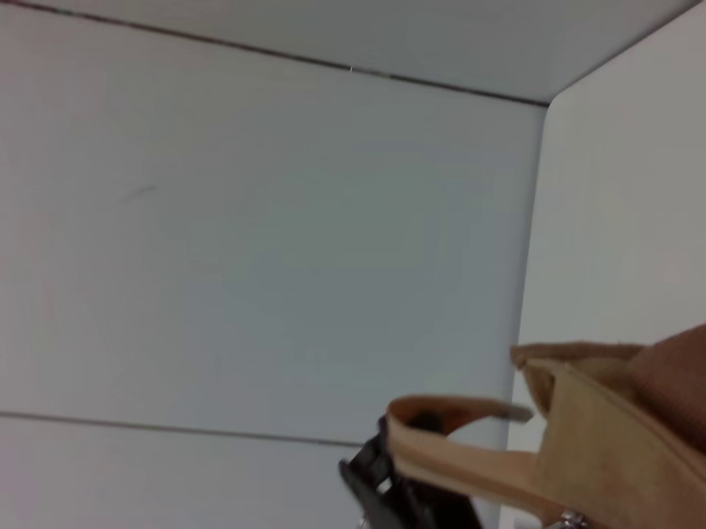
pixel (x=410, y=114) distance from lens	74 cm
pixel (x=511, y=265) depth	76 cm
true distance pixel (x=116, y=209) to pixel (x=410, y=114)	33 cm
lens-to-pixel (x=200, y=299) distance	69 cm
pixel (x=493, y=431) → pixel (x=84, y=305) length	45 cm
